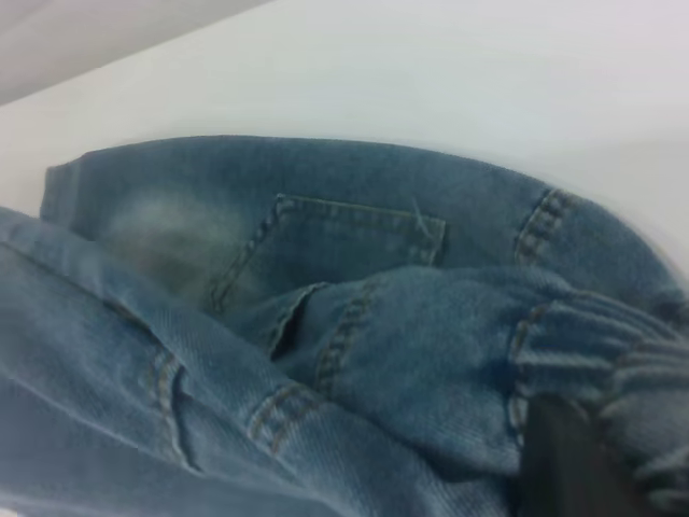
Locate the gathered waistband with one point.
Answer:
[635,355]

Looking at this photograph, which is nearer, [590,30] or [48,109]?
[590,30]

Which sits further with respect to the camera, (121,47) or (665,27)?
(121,47)

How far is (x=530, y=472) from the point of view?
12.2 cm

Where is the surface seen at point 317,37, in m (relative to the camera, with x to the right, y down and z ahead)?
(-0.013, -0.135, 0.390)

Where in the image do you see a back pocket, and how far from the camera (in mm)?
(322,242), 318 mm

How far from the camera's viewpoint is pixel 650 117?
0.824 feet

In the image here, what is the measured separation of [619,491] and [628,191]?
183 mm

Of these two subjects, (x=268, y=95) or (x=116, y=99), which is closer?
(x=268, y=95)

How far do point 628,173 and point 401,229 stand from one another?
9.4 centimetres

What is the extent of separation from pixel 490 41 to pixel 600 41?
53 mm

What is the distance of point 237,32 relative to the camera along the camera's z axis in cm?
44.6

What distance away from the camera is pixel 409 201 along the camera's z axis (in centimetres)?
29.7

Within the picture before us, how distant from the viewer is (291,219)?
1.101 ft

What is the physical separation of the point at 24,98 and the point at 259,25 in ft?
1.176

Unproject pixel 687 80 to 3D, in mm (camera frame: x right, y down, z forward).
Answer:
(129, -69, 245)

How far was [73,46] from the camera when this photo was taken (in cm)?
63.2

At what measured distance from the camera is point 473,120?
0.304 m

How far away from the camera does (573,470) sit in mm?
98
